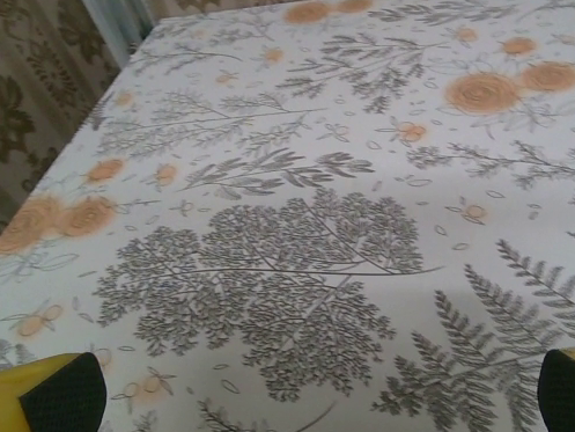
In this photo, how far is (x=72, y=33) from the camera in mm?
416

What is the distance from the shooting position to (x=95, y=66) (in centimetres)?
44.4

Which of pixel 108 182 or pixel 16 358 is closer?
pixel 16 358

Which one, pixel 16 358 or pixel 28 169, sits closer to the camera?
pixel 16 358

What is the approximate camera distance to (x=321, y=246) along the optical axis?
0.212m

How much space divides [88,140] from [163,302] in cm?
16.4

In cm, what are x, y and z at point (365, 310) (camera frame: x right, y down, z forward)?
(3.2, 3.9, 18.5)

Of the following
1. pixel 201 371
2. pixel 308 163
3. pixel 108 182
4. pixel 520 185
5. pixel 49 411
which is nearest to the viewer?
pixel 49 411

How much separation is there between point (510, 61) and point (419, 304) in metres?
0.182

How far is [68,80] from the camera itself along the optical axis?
16.21 inches

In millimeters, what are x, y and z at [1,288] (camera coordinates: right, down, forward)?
(-149, 38, 242)

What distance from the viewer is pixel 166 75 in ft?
1.173

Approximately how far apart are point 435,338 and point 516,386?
3.1cm

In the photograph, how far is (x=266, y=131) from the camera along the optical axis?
0.280 meters

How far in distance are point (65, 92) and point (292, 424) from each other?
365 mm

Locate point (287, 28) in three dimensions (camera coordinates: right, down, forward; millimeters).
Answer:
(0, -153, 365)

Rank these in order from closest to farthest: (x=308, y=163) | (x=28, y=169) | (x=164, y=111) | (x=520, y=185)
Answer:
(x=520, y=185) → (x=308, y=163) → (x=164, y=111) → (x=28, y=169)

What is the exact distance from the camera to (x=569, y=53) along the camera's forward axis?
26.5 cm

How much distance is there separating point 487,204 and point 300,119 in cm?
12.6

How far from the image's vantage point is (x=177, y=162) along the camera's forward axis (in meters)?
0.280

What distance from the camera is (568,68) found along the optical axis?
25.5 cm

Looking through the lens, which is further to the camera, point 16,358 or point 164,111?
point 164,111

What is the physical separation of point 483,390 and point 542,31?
0.247 meters
